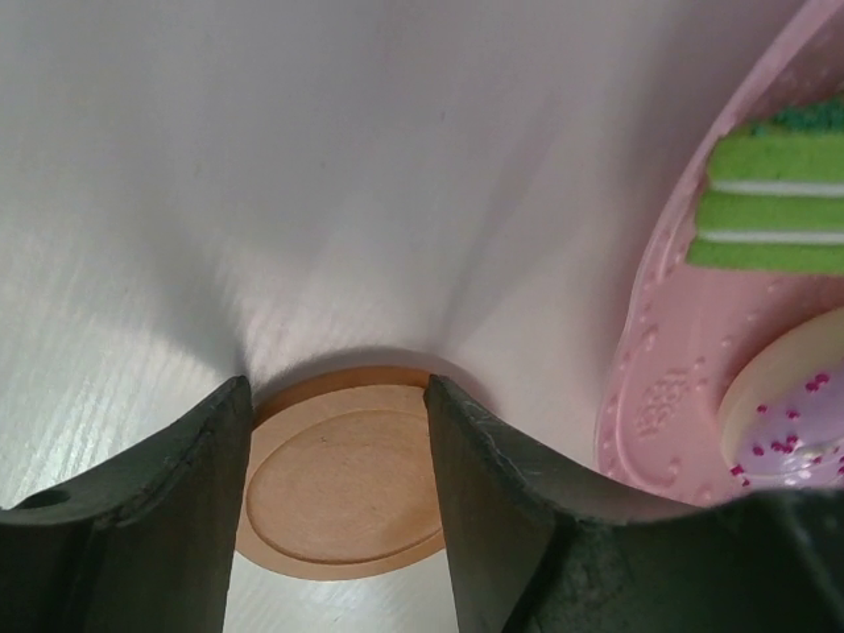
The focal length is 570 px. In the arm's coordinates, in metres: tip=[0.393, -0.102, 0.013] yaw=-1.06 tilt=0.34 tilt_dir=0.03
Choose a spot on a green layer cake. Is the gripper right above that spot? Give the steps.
Green layer cake: pixel (805, 199)
Spot straight below the gripper: (338, 386)
Gap right in the image: about 0.087 m
Gap up in the image: about 0.055 m
Image right, in the arm's axes = (cos(yaw), sin(yaw)) = (cos(-1.06), sin(-1.06)) = (0.489, -0.872)
Image up, in the arm's axes = (-sin(yaw), cos(yaw)) = (0.872, 0.489)
Move = gap right * image right + gap up * image up = 0.087 * (0.489, -0.872) + 0.055 * (0.872, 0.489) = (0.091, -0.049) m
New position = tip + move = (0.393, -0.102) + (0.091, -0.049) = (0.484, -0.151) m
Distance to move = sqrt(0.091^2 + (-0.049)^2) = 0.103 m
Lined up (within 0.02 m)? 0.103 >= 0.02, so no
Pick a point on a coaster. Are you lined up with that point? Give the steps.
Coaster: pixel (343, 482)
Spot straight below the gripper: (338, 386)
Gap right in the image: about 0.001 m
Gap up in the image: about -0.037 m
Image right, in the arm's axes = (cos(yaw), sin(yaw)) = (cos(-1.06), sin(-1.06)) = (0.489, -0.872)
Image up, in the arm's axes = (-sin(yaw), cos(yaw)) = (0.872, 0.489)
Move = gap right * image right + gap up * image up = 0.001 * (0.489, -0.872) + (-0.037) * (0.872, 0.489) = (-0.032, -0.019) m
New position = tip + move = (0.393, -0.102) + (-0.032, -0.019) = (0.361, -0.121) m
Distance to move = sqrt((-0.032)^2 + (-0.019)^2) = 0.037 m
Lined up (within 0.02 m)? 0.037 >= 0.02, so no
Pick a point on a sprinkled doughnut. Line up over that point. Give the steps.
Sprinkled doughnut: pixel (838, 396)
Spot straight below the gripper: (338, 386)
Gap right in the image: about 0.124 m
Gap up in the image: about 0.002 m
Image right, in the arm's axes = (cos(yaw), sin(yaw)) = (cos(-1.06), sin(-1.06)) = (0.489, -0.872)
Image up, in the arm's axes = (-sin(yaw), cos(yaw)) = (0.872, 0.489)
Move = gap right * image right + gap up * image up = 0.124 * (0.489, -0.872) + 0.002 * (0.872, 0.489) = (0.062, -0.107) m
New position = tip + move = (0.393, -0.102) + (0.062, -0.107) = (0.455, -0.209) m
Distance to move = sqrt(0.062^2 + (-0.107)^2) = 0.124 m
Lined up before the move (within 0.02 m)? 0.124 >= 0.02, so no
